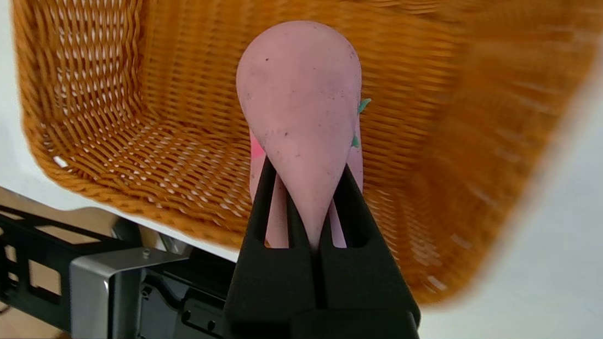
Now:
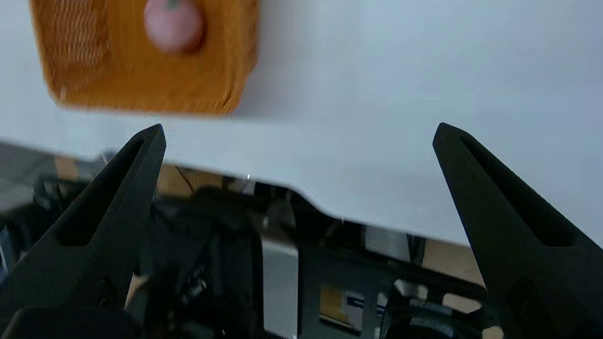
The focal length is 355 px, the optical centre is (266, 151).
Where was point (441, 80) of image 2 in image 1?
out of view
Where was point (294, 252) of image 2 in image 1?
out of view
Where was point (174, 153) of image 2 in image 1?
hidden
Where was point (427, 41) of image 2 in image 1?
out of view
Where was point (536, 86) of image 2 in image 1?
out of view
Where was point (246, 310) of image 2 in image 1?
out of view
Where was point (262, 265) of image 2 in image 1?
out of view
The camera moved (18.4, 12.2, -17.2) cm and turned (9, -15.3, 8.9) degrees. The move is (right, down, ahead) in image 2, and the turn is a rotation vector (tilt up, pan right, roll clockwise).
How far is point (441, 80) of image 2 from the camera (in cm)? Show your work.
Match in image 1: out of view, so can't triangulate
Depth by eye ≈ 33.5 cm
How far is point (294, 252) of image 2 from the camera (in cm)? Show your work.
Match in image 1: out of view, so can't triangulate
Depth by eye ≈ 45.2 cm
